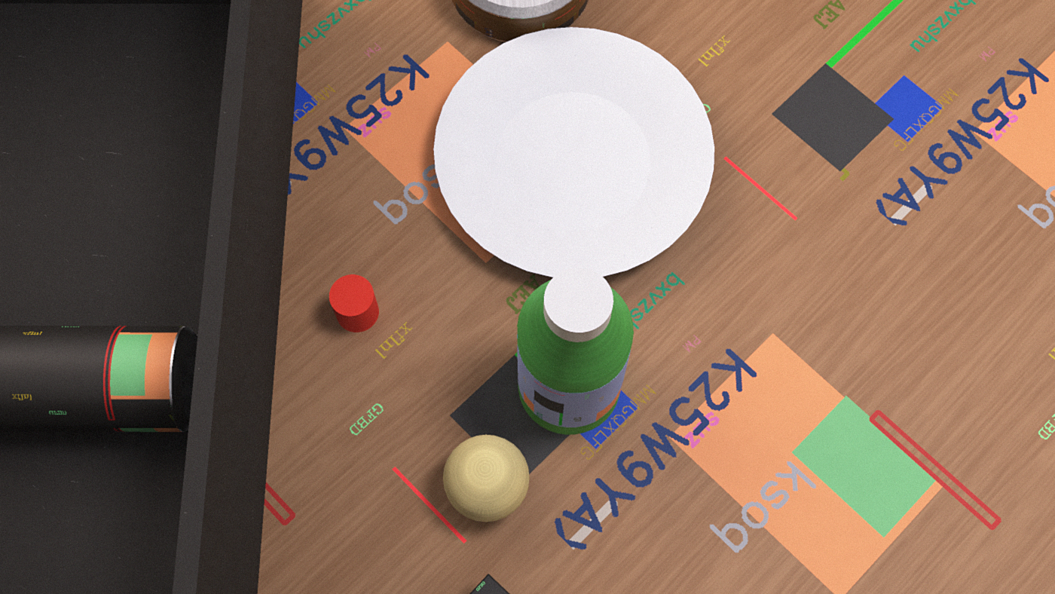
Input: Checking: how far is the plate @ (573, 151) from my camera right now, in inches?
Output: 28.1
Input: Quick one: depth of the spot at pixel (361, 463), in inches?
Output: 25.8
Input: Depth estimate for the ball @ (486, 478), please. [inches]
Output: 24.0
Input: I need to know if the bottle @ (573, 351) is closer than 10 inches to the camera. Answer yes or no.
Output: no
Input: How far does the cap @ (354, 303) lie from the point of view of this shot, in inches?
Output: 25.9
